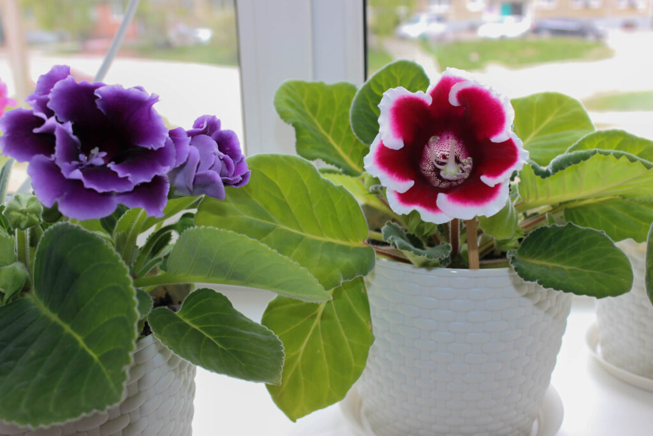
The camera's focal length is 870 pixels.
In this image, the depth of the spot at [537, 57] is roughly 30.6 inches.
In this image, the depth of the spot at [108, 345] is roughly 15.9 inches.
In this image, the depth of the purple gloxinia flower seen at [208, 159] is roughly 18.2 inches.
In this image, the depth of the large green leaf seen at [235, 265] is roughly 18.1 inches.
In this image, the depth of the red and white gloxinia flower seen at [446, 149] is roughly 20.0 inches.
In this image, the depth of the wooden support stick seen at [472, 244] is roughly 20.7 inches.
